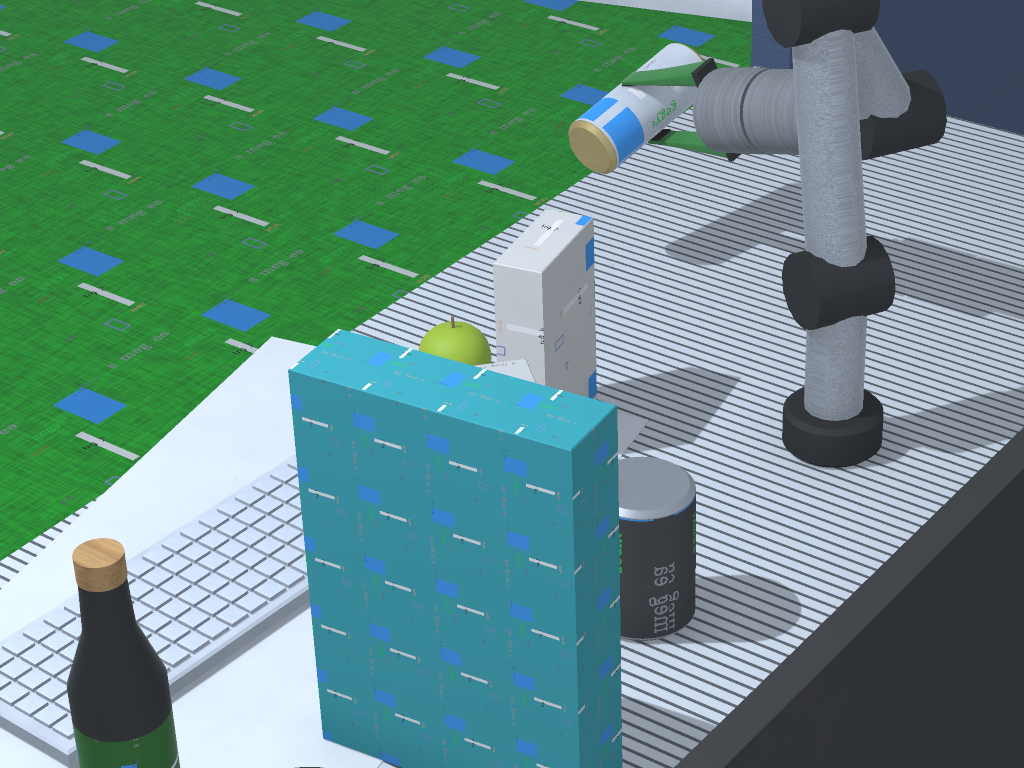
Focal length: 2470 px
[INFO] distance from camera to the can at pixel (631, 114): 2.08 metres.
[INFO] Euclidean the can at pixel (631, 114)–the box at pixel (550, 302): 0.29 metres.
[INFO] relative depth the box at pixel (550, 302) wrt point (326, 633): 0.26 metres.
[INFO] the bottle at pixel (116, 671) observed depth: 1.45 metres.
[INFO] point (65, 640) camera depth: 1.72 metres.
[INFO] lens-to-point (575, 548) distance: 1.44 metres.
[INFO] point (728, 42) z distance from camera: 4.64 metres.
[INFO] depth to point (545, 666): 1.50 metres.
